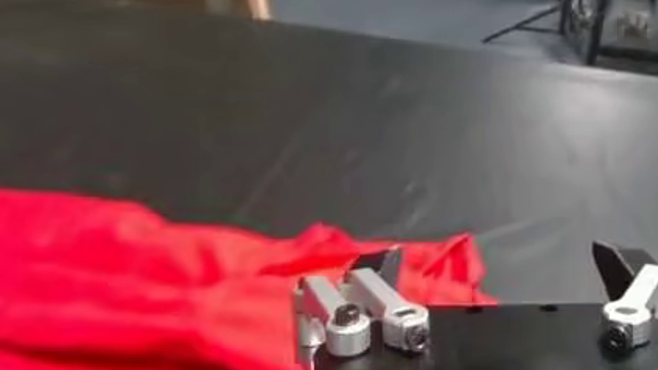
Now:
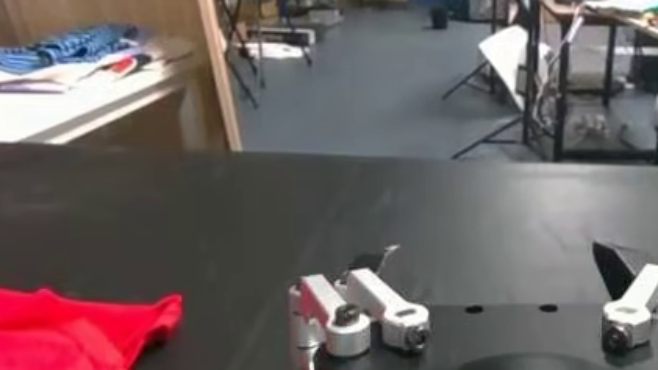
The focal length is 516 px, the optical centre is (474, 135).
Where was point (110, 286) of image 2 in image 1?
[105, 149]
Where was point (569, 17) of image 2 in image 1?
out of view
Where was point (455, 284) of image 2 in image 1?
[454, 189]
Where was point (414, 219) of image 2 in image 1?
[422, 111]
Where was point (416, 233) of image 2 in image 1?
[422, 127]
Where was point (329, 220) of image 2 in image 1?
[332, 103]
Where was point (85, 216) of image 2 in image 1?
[87, 72]
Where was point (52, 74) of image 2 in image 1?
out of view
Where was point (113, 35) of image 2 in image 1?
out of view
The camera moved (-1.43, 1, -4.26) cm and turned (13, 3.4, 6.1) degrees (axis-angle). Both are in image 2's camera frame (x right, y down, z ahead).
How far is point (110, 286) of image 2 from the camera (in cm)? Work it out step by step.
Match in image 1: (105, 149)
Lens distortion: small
Corrected for the turn = (105, 149) rotated by (-13, -3.4, -6.1) degrees = (50, 318)
Parallax in x = 50 - 110 = -60 px
Pixels from centre = 50 - 474 = -424 px
Depth = (focal length · move right - pixels from centre · move ahead) / parallax = (516 · (-1.43) - (-424) · (-4.26)) / (-60) = (-737.88 - 1806.24) / (-60) = -2544.12 / (-60) = 42.4 cm
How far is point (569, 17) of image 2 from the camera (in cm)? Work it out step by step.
Match in image 1: out of view, so can't triangulate
Depth ≈ 212.6 cm
